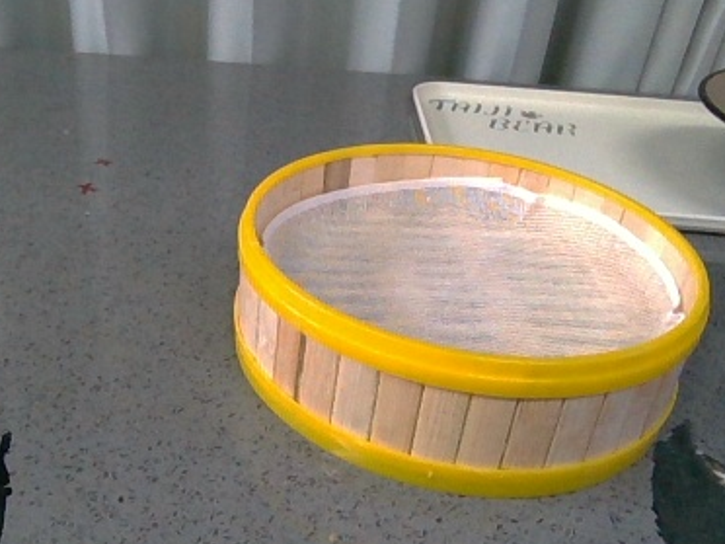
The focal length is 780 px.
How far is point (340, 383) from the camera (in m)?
0.313
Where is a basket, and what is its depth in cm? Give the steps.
Pixel: (540, 418)
Opposite edges: (241, 275), (682, 364)
Span in the image = √((682 − 241)² + (364 − 275)²) = 450 px
True span ≈ 18.3 cm
Depth = focal length × true span ÷ span in the image = 780 × 18.3 ÷ 450 = 31.7 cm
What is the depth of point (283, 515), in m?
0.301
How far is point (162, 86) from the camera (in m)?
0.749
